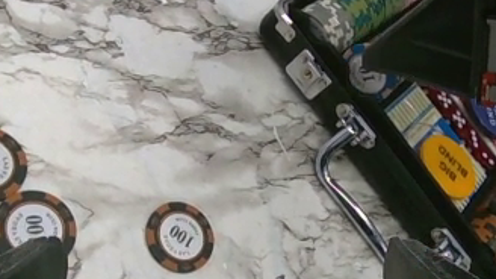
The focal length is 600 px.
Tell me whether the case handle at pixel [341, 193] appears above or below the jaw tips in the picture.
above
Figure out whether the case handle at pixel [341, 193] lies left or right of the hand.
right
